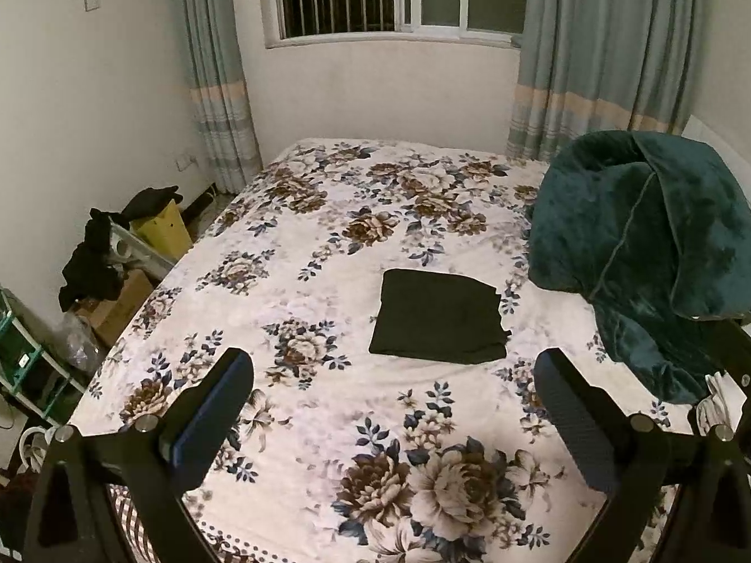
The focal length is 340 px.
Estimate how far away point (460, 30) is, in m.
1.462
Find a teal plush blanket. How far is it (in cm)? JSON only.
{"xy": [652, 250], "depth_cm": 78.8}
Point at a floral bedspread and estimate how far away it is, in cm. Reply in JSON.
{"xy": [333, 217], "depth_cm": 118.5}
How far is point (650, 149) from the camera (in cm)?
90.6
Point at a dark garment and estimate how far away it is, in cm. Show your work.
Position in the image: (439, 316)
Opposite edges: (379, 310), (501, 325)
Apparent size = √((501 − 379)² + (325 − 310)²) = 123 px
Physical size ≈ 32.1 cm
Depth = focal length × physical size ÷ apparent size = 340 × 32.1 ÷ 123 = 88.7 cm
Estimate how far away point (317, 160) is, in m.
1.514
